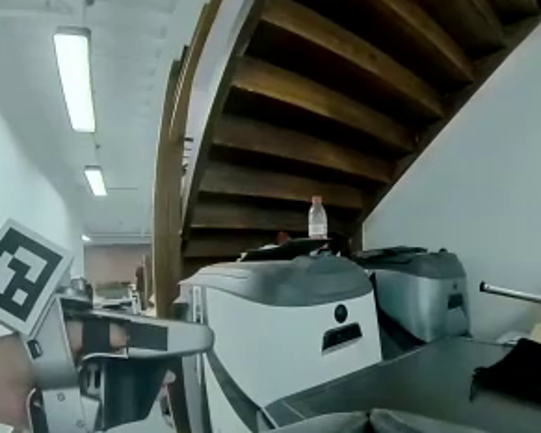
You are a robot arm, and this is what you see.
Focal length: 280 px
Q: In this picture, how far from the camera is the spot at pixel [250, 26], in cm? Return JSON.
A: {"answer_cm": 97.6}
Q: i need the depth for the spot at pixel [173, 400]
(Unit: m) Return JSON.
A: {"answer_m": 1.458}
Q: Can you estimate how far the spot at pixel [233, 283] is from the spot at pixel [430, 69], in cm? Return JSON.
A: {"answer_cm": 143.2}
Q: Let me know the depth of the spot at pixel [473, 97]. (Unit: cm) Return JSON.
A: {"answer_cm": 132.0}
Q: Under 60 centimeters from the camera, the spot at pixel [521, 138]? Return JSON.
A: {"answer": false}
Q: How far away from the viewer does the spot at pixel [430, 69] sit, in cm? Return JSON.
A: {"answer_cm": 129.1}
